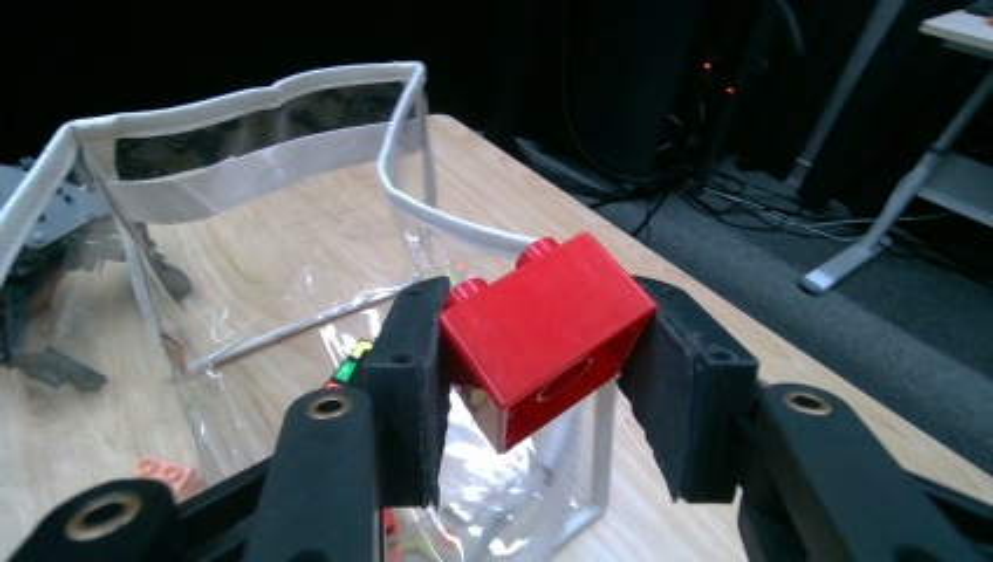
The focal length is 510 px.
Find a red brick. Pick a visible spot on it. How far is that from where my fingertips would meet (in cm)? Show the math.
Where the fingertips would meet: at (536, 311), depth ≈ 11.2 cm
Red brick: at (544, 329), depth ≈ 8.5 cm
Ahead = object depth - fingertip depth = 8.5 - 11.2 = -2.7 cm
Right of the fingertips ≈ -0.1 cm
Down from the fingertips ≈ 0.1 cm
Distance = √(ahead² + right² + down²) = √((-2.7)² + (-0.1)² + 0.1²) = 2.7 cm
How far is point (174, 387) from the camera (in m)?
0.35
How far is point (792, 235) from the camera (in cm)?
173.8
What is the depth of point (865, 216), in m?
1.81
